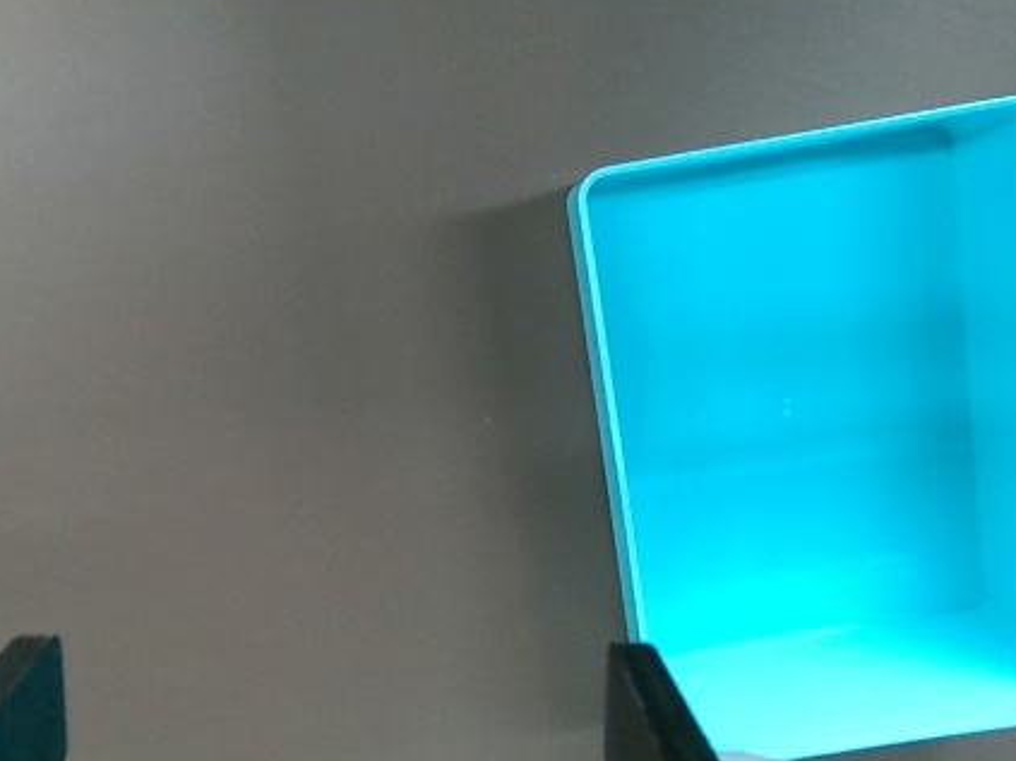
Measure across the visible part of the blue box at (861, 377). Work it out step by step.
Real size ≈ 32.9 cm
Edges: (826, 130), (912, 738)
Size in pixels = √((912 - 826)² + (738 - 130)²) = 614 px
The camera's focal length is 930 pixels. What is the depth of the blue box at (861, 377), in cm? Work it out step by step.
Distance from the camera = focal length · real size / size in pixels = 930 · 32.9 / 614 = 49.8 cm
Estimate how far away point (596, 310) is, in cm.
47.3
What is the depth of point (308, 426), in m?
0.565
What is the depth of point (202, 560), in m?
0.581
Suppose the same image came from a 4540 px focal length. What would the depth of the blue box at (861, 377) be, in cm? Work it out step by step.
Distance from the camera = focal length · real size / size in pixels = 4540 · 32.9 / 614 = 243.3 cm
